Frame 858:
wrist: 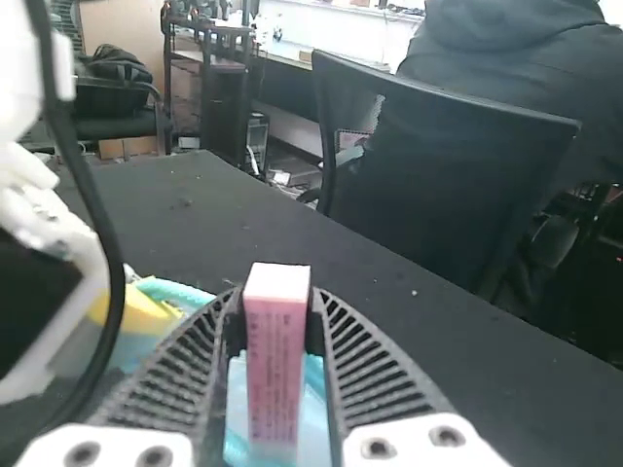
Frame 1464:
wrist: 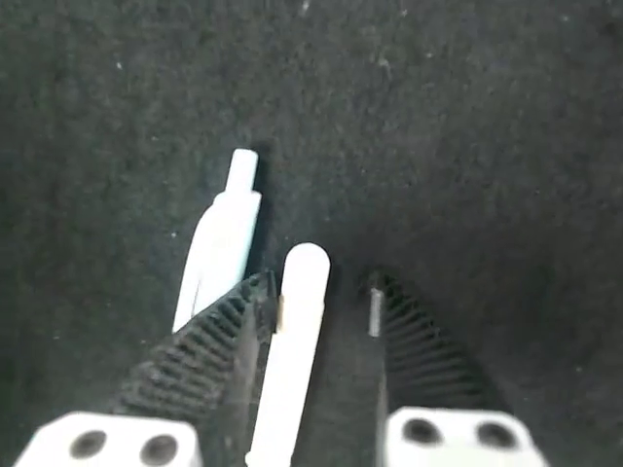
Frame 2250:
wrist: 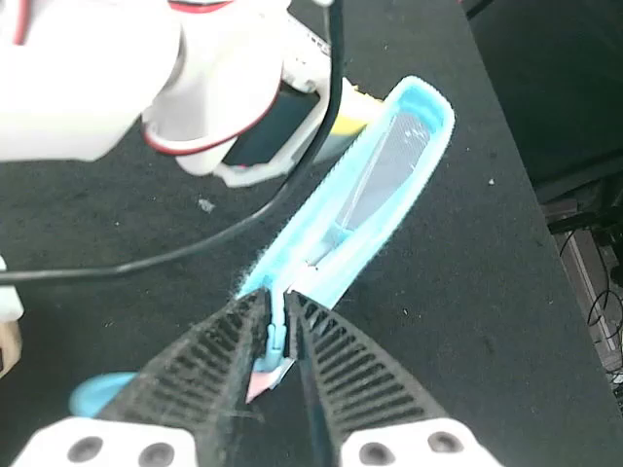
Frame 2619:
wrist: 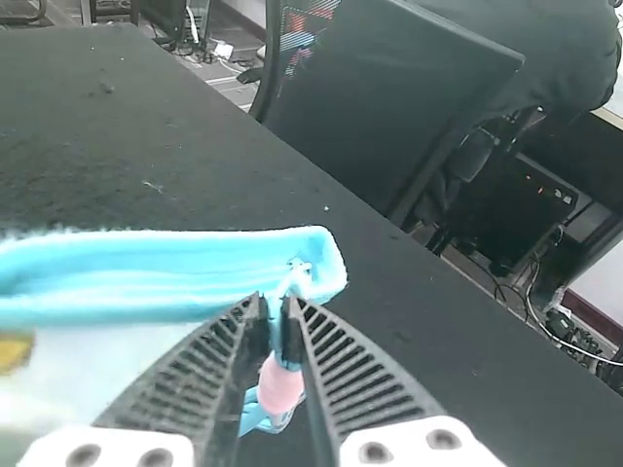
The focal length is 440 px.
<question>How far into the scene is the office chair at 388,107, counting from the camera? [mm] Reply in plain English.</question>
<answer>It's roughly 672 mm from the lens.</answer>
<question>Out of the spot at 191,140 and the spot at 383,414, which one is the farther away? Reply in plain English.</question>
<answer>It would be the spot at 191,140.</answer>
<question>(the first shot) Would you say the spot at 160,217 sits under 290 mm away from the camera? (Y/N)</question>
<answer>N.</answer>
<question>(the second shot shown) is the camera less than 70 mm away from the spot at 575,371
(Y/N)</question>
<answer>N.</answer>
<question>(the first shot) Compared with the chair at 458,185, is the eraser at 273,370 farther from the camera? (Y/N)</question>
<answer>N.</answer>
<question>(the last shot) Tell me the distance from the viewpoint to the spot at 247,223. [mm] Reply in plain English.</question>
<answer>Depth: 426 mm.</answer>
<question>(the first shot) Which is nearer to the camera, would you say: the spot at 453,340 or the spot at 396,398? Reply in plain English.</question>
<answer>the spot at 396,398</answer>
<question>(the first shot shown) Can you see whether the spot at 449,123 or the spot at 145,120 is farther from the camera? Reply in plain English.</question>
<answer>It's the spot at 145,120.</answer>
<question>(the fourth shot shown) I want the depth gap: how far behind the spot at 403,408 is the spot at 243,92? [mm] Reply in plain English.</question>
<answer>Depth difference is 1932 mm.</answer>
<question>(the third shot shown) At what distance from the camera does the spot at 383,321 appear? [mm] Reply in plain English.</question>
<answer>378 mm or so.</answer>
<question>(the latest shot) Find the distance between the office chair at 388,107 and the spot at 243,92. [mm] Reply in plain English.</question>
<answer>Best guess: 1477 mm.</answer>
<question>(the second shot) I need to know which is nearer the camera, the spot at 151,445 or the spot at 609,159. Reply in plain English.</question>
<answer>The spot at 151,445.</answer>
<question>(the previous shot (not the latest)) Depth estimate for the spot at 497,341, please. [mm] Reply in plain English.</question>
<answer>Roughly 413 mm from the viewpoint.</answer>
